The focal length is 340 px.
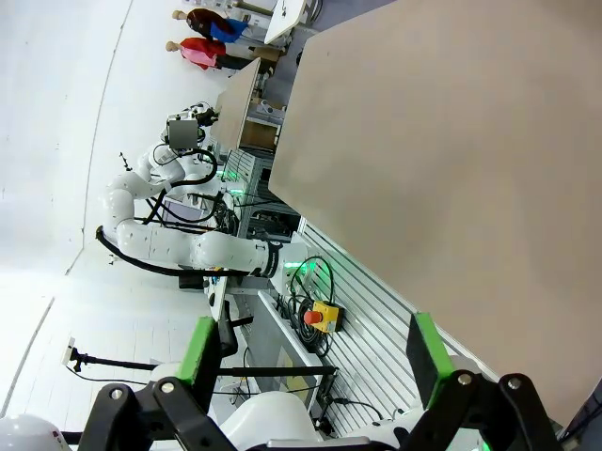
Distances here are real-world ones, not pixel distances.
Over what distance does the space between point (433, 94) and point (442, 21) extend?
0.157 metres

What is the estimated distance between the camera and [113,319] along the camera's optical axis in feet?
10.900

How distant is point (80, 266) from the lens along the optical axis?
4044 mm

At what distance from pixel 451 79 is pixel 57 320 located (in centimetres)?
391.8

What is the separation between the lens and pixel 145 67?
432.9 centimetres

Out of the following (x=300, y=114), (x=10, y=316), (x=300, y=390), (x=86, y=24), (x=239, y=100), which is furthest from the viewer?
(x=86, y=24)

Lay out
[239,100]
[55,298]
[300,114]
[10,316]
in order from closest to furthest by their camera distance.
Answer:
1. [300,114]
2. [239,100]
3. [10,316]
4. [55,298]

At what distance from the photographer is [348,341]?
90.5cm

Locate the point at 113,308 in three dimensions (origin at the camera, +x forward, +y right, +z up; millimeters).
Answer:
(3503, -2200, -905)

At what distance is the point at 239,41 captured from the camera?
14.730 ft

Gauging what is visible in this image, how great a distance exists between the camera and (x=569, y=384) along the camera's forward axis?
0.267 metres

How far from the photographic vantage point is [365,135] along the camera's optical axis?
72.2 centimetres

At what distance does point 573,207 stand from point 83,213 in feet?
17.842

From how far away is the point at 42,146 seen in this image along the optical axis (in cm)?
385.8

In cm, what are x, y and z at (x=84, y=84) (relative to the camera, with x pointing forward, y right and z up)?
(394.1, -316.9, 213.4)

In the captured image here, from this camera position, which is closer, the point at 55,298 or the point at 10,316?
the point at 10,316

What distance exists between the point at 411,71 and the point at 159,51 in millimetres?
5035

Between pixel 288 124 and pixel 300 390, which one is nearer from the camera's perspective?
pixel 300 390

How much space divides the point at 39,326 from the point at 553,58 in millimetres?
4010

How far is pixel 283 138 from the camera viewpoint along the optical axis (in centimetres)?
120.3

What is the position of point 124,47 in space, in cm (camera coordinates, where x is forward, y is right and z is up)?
(406.9, -262.4, 271.0)

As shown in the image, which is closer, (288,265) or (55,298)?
(288,265)

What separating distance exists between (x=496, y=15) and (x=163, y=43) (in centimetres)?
524.0
